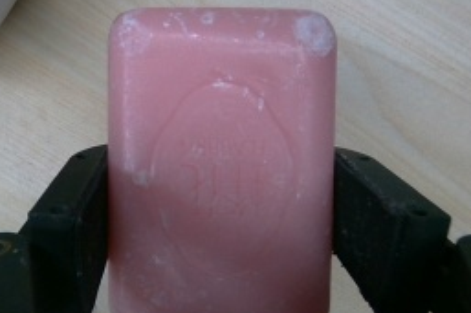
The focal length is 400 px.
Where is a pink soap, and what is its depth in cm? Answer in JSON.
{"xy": [222, 127], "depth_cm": 8.4}
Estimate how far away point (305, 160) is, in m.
0.09
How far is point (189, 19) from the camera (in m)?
0.08
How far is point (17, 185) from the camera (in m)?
0.17
